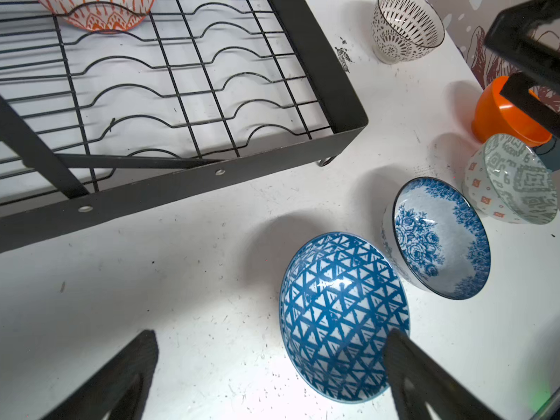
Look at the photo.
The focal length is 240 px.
Q1. The point at 243,359 from the table at 189,291, distance?
A1. 7.4 centimetres

Q2. Which is closer to the camera if you compare the point at 367,203 and the dish rack at 344,109?
A2. the dish rack at 344,109

Q3. Who is nearer to the camera, the blue triangle bowl at 341,316 or the point at 506,381?
A3. the blue triangle bowl at 341,316

Q4. Calculate the distance from the blue triangle bowl at 341,316 to the dish rack at 344,109.
A4. 20.2 centimetres

